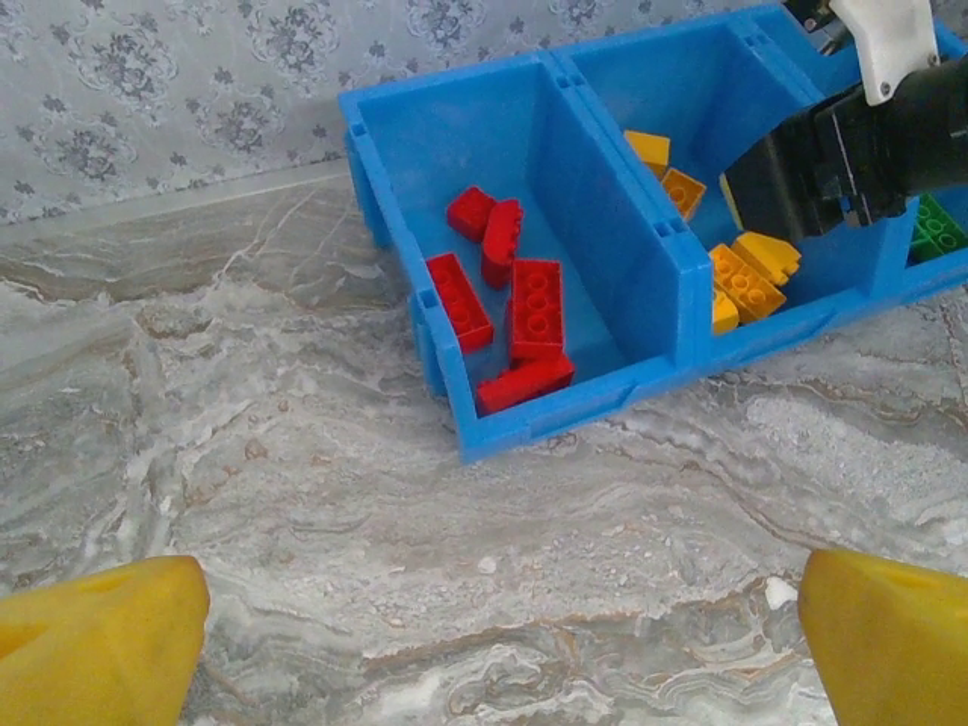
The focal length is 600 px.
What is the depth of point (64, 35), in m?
0.381
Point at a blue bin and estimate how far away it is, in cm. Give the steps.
Position in the image: (525, 127)
Edge pixels: (594, 42), (716, 371)
Apparent span = sqrt((716 - 594)^2 + (371 - 42)^2) = 351 px
Actual span: about 24.7 cm
Depth = focal length * actual span / apparent span = 600 * 24.7 / 351 = 42.2 cm
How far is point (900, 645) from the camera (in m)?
0.071
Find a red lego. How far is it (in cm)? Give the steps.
Position in the image: (472, 324)
Edge pixels: (443, 255), (480, 346)
Apparent span = sqrt((480 - 443)^2 + (346 - 255)^2) = 98 px
Actual span: about 6.6 cm
Depth = focal length * actual span / apparent span = 600 * 6.6 / 98 = 40.4 cm
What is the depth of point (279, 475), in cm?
37.9
